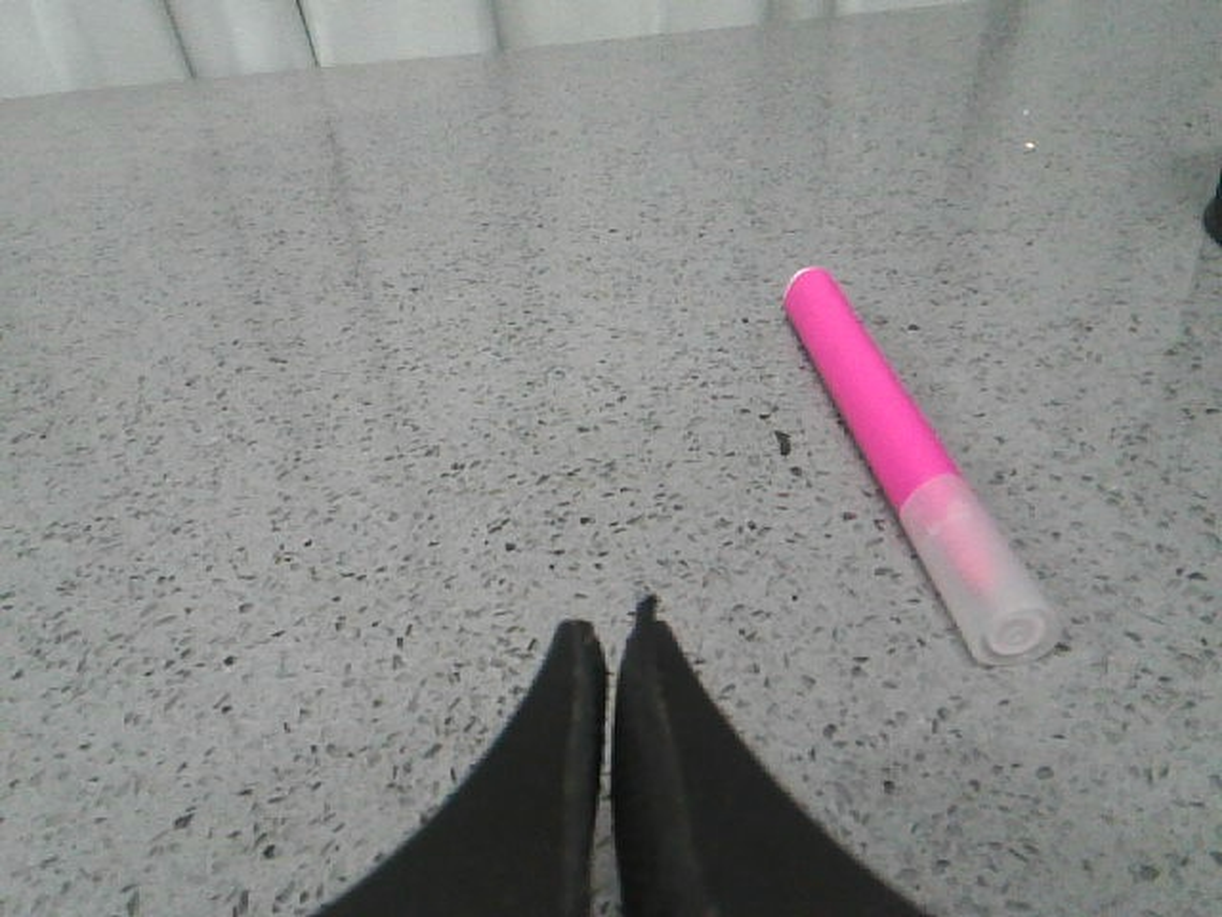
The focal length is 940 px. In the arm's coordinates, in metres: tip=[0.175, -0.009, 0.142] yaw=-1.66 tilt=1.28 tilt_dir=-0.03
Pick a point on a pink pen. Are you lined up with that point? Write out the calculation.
Pink pen: pixel (917, 461)
Where the gripper would land, going straight down: (646, 860)
Error right in the image ≈ 0.058 m
Error up in the image ≈ 0.077 m
Image right, in the arm's axes = (cos(yaw), sin(yaw)) = (cos(-1.66), sin(-1.66)) = (-0.089, -0.996)
Image up, in the arm's axes = (-sin(yaw), cos(yaw)) = (0.996, -0.089)
Move = error right × image right + error up × image up = 0.058 × (-0.089, -0.996) + 0.077 × (0.996, -0.089) = (0.072, -0.065) m
New position = tip + move = (0.175, -0.009) + (0.072, -0.065) = (0.247, -0.074) m
Distance to move = √(0.072² + (-0.065)²) = 0.097 m
Lined up (within 0.02 m)? 0.097 ≥ 0.02, so no
